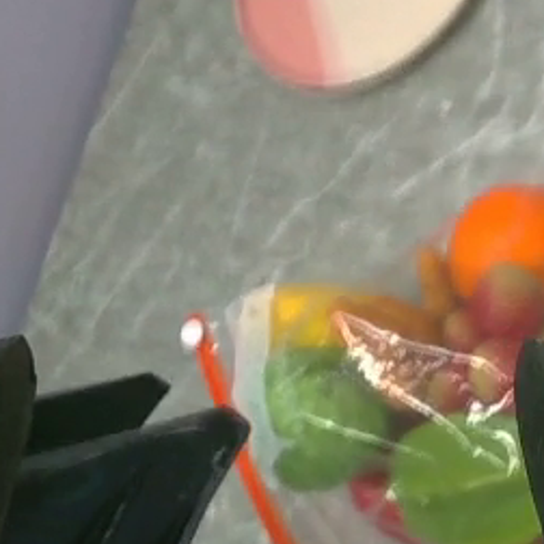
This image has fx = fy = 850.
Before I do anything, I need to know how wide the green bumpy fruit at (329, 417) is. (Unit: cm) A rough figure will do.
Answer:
5 cm
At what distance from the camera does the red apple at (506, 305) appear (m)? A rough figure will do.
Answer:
0.38 m
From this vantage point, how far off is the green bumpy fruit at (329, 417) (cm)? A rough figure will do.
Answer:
40 cm
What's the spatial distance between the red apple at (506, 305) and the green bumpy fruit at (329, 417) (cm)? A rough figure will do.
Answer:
10 cm
